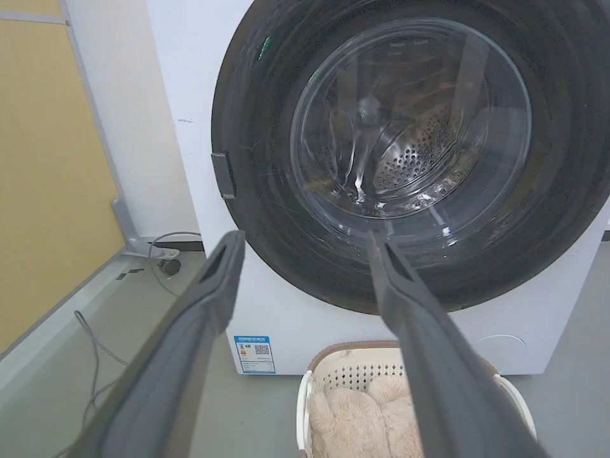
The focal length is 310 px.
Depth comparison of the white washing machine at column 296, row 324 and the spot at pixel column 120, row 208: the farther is the spot at pixel column 120, row 208.
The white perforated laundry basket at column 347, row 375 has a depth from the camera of 55.3 centimeters.
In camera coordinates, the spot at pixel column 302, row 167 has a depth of 45.5 centimeters.
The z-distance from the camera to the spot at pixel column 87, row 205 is 94.5 centimeters.
